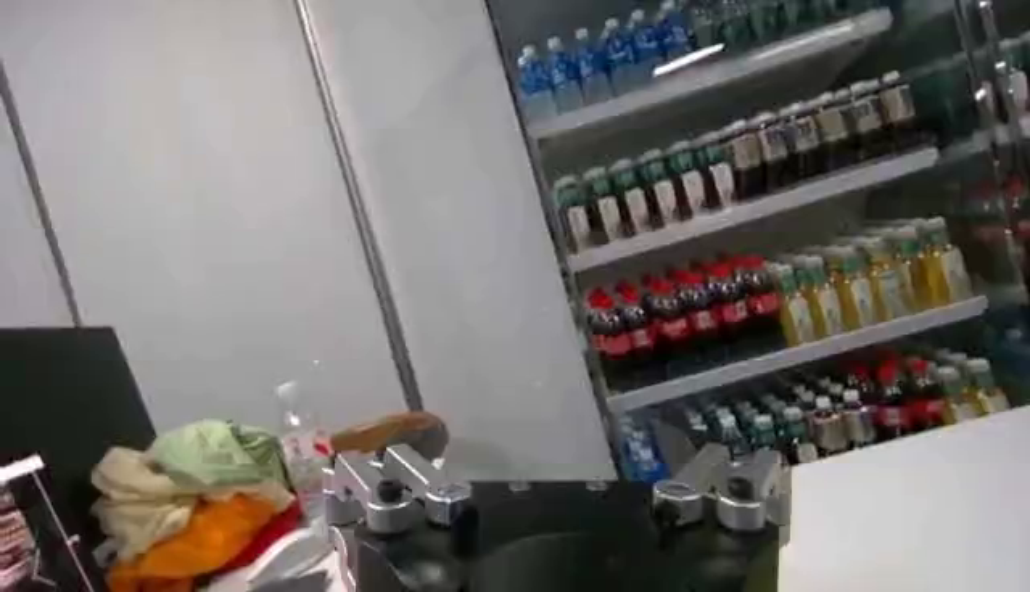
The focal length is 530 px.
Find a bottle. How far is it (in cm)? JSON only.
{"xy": [541, 110], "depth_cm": 134.5}
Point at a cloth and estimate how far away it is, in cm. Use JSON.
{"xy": [222, 526], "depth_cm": 75.5}
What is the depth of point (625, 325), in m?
1.302
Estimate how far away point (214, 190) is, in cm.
195.5
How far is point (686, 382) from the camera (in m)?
1.257
